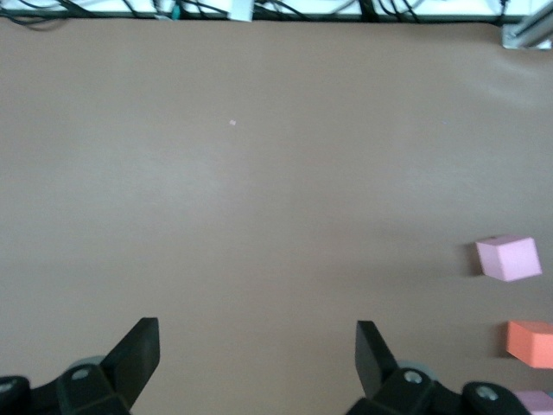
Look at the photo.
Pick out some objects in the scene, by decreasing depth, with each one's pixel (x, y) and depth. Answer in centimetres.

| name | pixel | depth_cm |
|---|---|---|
| orange cube | [531, 342] | 55.7 |
| pink cube | [505, 258] | 54.8 |

